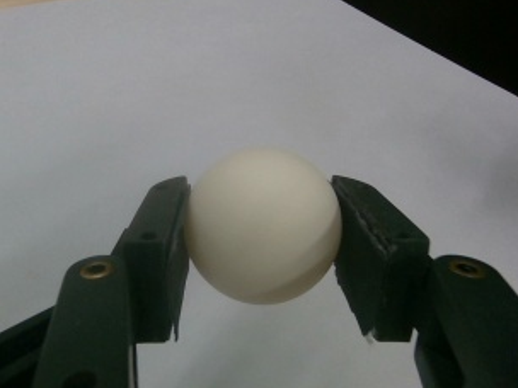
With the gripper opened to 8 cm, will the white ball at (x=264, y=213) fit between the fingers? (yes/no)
yes
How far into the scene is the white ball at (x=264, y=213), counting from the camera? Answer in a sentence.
The camera is 6.8 cm from the white ball at (x=264, y=213).
